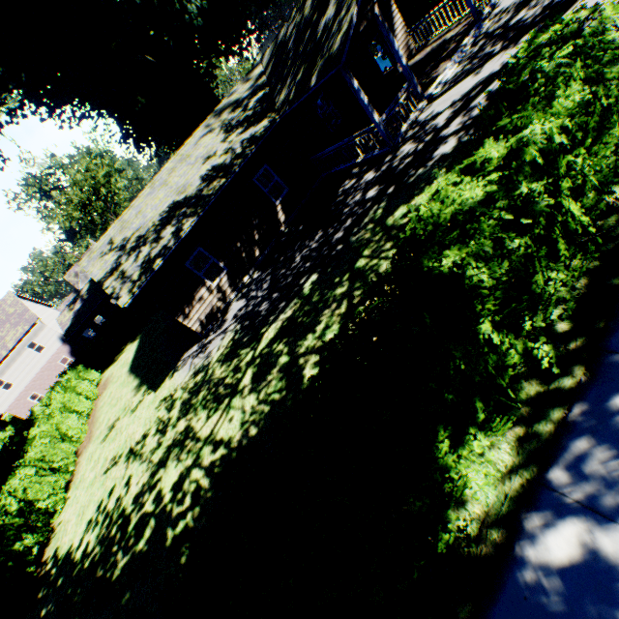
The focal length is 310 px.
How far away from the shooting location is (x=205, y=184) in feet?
43.3

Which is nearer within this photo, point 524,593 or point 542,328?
point 524,593

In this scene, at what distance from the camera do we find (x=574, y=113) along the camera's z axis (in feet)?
13.1

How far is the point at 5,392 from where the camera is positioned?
114 feet

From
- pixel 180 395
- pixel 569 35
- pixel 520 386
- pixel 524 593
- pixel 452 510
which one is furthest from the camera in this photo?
pixel 180 395

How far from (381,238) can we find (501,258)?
5.68m

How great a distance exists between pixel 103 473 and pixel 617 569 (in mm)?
16062

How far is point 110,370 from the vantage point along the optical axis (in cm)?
2523

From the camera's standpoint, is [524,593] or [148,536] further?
[148,536]

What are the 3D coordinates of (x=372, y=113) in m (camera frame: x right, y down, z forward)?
(2.29, -7.07, 11.18)

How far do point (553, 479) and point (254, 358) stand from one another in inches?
309

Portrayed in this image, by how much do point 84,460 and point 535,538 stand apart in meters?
19.5

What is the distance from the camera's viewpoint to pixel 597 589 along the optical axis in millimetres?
2789

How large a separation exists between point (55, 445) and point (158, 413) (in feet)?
27.6

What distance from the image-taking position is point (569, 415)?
143 inches

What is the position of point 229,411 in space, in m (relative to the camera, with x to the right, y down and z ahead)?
(-2.33, 2.98, 9.03)

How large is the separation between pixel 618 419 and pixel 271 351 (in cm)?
756

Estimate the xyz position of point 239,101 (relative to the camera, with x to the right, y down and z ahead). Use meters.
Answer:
(-3.76, -11.16, 16.58)

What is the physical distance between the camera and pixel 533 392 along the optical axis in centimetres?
411

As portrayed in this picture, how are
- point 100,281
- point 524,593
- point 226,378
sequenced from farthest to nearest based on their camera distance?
point 100,281 → point 226,378 → point 524,593

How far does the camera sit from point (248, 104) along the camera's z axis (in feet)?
51.4

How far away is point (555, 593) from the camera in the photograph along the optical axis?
2936 mm

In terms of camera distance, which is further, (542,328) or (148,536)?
(148,536)
